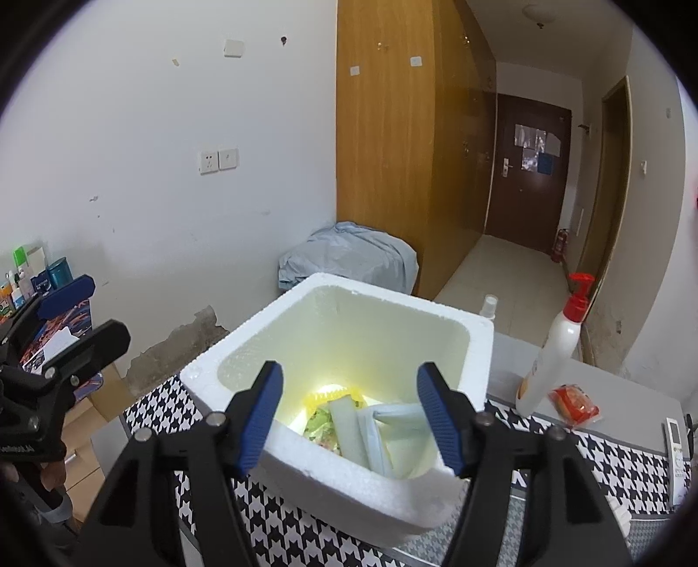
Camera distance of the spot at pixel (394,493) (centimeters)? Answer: 9.3
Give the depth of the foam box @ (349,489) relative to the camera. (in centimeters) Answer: 9.6
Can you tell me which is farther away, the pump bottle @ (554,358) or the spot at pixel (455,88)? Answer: spot at pixel (455,88)
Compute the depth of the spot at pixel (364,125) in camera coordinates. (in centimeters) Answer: 122.7
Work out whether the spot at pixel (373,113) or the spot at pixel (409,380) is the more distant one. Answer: spot at pixel (373,113)
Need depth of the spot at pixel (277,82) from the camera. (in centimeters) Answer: 90.8
